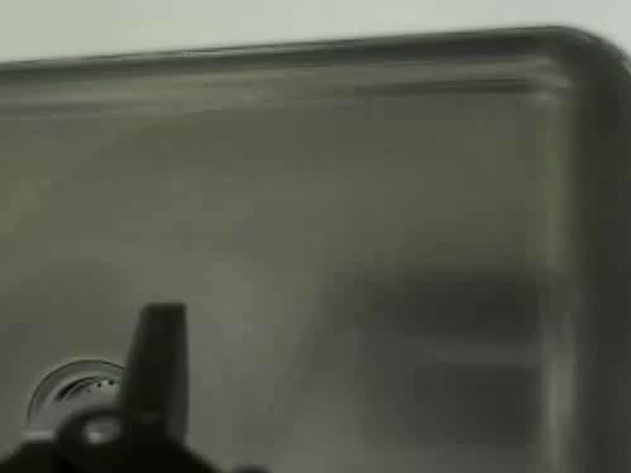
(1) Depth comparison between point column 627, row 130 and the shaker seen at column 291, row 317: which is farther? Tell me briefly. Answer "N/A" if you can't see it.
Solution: N/A
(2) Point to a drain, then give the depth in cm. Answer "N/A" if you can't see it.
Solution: column 68, row 386, 69.0 centimeters
